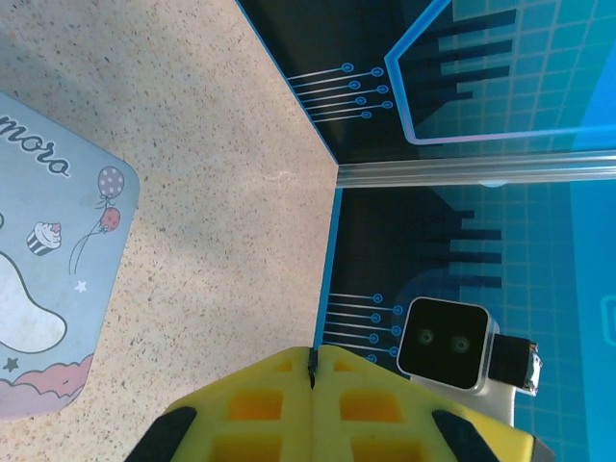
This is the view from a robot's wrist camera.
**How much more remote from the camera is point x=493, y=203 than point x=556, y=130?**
Approximately 9.0 centimetres

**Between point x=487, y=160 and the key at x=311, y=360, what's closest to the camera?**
The key at x=311, y=360

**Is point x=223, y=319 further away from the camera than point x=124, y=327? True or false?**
True

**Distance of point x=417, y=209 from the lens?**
Approximately 74.0 centimetres

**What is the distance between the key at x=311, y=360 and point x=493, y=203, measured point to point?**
Approximately 70.0 centimetres

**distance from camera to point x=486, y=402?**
Approximately 17.0 centimetres

